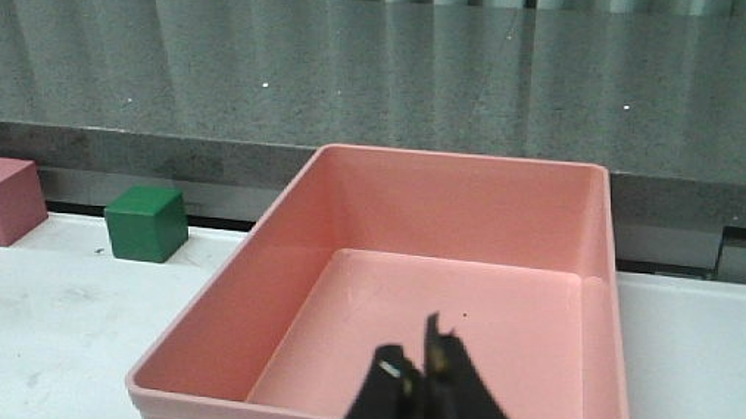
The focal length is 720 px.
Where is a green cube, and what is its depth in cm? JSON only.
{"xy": [144, 219], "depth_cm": 62.2}
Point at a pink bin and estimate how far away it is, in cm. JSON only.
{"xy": [380, 238], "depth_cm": 63.8}
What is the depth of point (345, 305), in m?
0.572
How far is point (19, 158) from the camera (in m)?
0.707
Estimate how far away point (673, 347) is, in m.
0.537
